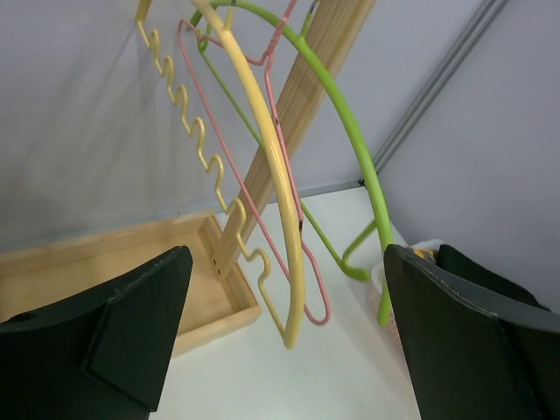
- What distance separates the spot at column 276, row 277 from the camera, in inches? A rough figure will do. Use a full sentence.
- The range from the camera to the spot at column 276, row 277 is 28 in.
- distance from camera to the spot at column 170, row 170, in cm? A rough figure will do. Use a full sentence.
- The spot at column 170, row 170 is at a depth of 64 cm.
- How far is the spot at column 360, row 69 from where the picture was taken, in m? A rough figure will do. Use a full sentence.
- In this image, the depth of the spot at column 360, row 69 is roughly 0.68 m.
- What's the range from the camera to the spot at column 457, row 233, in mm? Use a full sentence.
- From where the picture was taken, the spot at column 457, row 233 is about 841 mm away.
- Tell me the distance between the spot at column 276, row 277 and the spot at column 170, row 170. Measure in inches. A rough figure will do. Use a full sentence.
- A straight line from the spot at column 276, row 277 to the spot at column 170, row 170 would be 12 in long.
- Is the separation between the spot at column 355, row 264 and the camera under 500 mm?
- No
